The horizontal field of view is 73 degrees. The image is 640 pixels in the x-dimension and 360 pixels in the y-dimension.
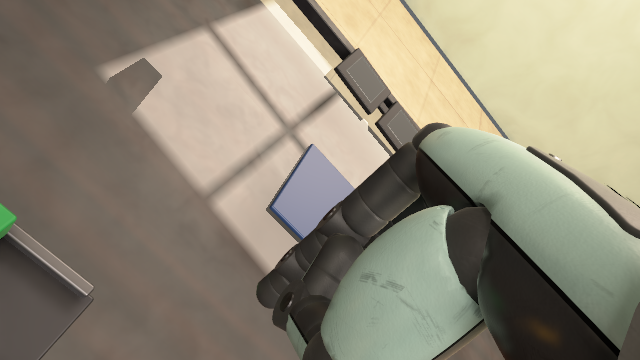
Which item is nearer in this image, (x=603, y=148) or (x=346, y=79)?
(x=346, y=79)

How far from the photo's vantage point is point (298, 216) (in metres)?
0.45

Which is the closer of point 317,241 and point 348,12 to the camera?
point 317,241

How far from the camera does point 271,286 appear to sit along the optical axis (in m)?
0.14

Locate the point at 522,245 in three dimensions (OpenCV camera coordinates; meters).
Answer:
(0.031, 0.010, 0.065)

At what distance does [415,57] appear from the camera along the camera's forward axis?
312.5cm

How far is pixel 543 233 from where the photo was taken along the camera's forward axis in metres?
0.06

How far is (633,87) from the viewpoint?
3289 mm

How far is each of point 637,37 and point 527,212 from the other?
389.2cm

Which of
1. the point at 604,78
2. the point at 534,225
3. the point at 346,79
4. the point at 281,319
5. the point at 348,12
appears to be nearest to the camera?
the point at 534,225

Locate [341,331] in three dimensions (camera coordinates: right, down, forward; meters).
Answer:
(0.004, 0.029, 0.084)

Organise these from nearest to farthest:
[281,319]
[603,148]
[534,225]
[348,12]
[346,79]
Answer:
[534,225] → [281,319] → [346,79] → [348,12] → [603,148]

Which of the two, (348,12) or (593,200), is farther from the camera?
(348,12)

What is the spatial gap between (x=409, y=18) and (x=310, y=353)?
3596 mm

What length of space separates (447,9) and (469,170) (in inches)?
145.76

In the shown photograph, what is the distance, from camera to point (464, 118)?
330.2 cm

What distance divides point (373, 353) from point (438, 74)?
3.45 m

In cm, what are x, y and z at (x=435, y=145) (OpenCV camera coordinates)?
(2.8, -0.8, 10.4)

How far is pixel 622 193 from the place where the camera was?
12.525ft

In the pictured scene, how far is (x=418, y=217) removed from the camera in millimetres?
82

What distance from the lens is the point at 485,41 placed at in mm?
3448

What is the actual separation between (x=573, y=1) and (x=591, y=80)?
0.64 meters

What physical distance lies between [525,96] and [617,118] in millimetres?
712
